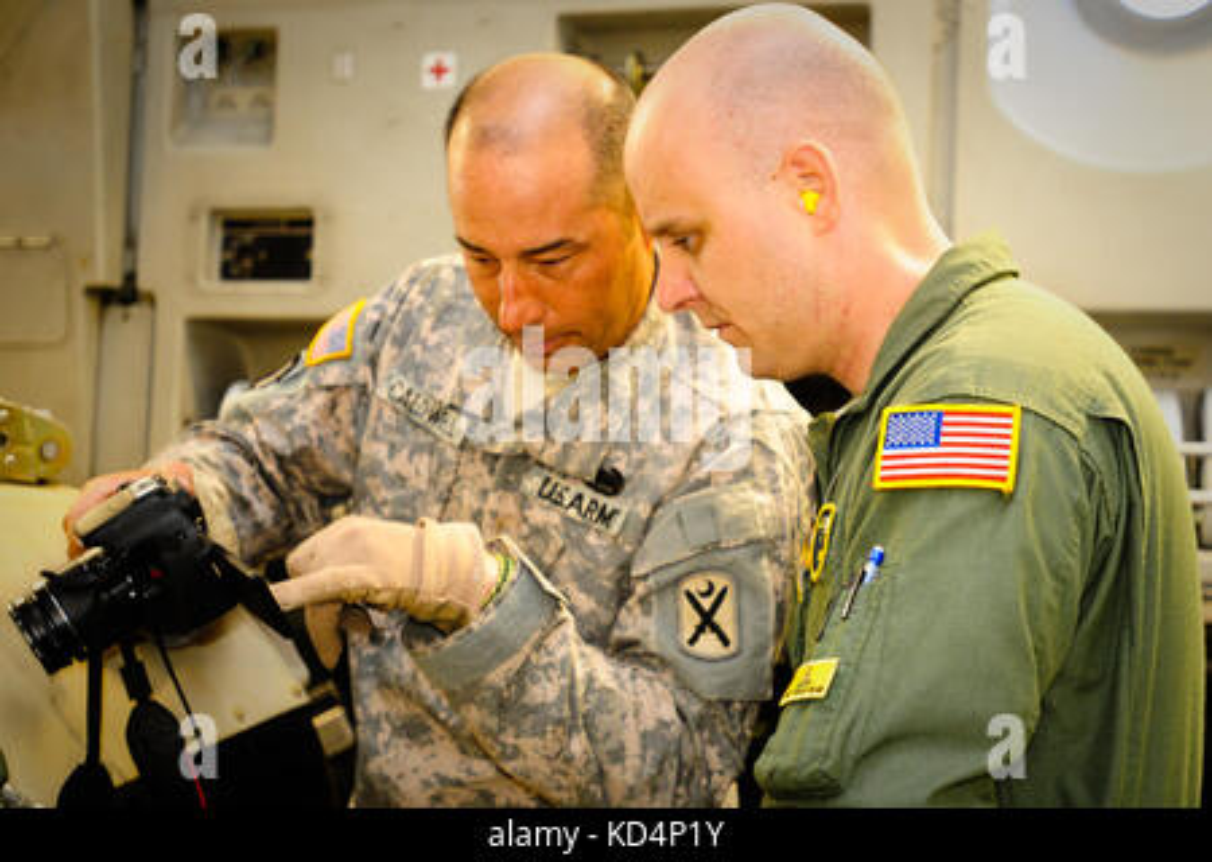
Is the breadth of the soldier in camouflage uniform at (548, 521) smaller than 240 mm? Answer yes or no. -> no
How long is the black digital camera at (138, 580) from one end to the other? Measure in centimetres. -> approx. 15 cm
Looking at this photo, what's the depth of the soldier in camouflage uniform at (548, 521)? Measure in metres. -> approx. 1.47 m
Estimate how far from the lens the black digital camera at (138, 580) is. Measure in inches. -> approx. 46 in
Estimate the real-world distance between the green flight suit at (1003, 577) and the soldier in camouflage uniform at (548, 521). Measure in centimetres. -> approx. 59 cm
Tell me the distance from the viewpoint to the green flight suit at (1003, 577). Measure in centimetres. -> approx. 94 cm
